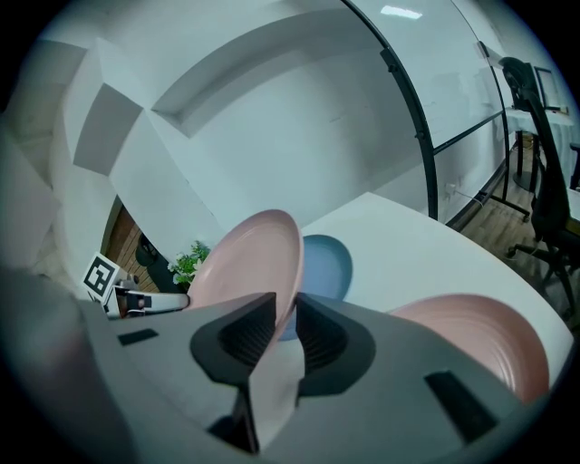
1. Depth reading at the blue plate at (326, 266)? Measure in cm. Digits only.
27.0
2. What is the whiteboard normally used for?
It is used for writing and drawing with erasable markers.
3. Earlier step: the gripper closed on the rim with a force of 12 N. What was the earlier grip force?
12 N
4. depth check: point (174, 259) beyond the held pink plate at (249, 263)?
yes
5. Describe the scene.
A gripper holds a pink plate above a white table, with a blue plate and another pink plate nearby. Behind the table are a white wall and a black-framed board, with a black office chair on the right. A green plant and a black-and-white square marker are visible on the left.
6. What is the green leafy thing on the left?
It is a plant.
